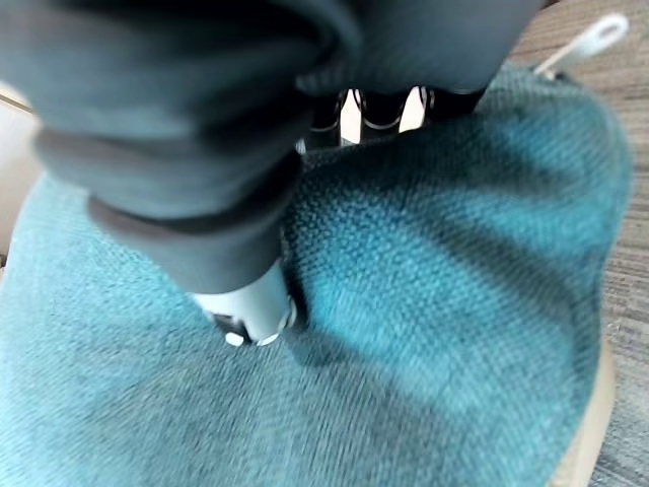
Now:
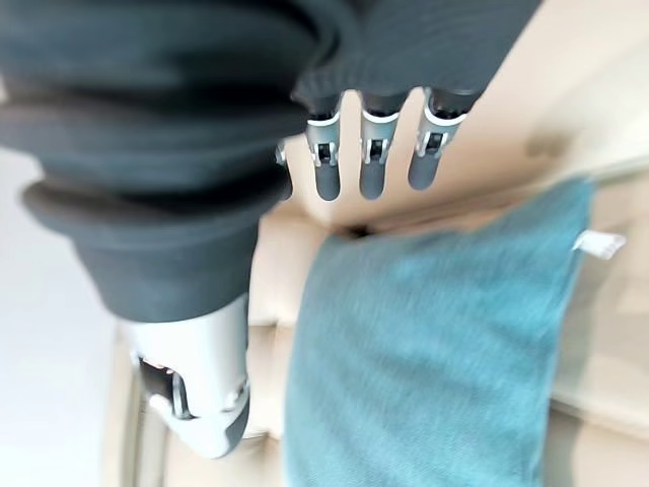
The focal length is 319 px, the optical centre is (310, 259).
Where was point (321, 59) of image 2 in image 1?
on the gripper
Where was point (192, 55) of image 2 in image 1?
on the gripper
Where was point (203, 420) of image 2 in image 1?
on the gripper
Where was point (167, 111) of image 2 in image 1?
on the gripper
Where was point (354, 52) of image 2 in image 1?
on the gripper
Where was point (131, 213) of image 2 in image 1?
moved
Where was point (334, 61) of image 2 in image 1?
on the gripper
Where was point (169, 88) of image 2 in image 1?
on the gripper
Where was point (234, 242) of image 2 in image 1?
on the gripper
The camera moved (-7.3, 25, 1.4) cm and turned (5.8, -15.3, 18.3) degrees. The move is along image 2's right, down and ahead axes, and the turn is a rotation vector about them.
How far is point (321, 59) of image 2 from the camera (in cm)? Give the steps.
Same point in image 1: it moves with the camera, so can't triangulate
Depth ≈ 6.1 cm
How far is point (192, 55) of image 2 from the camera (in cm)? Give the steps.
Same point in image 1: it moves with the camera, so can't triangulate
Depth ≈ 4.2 cm
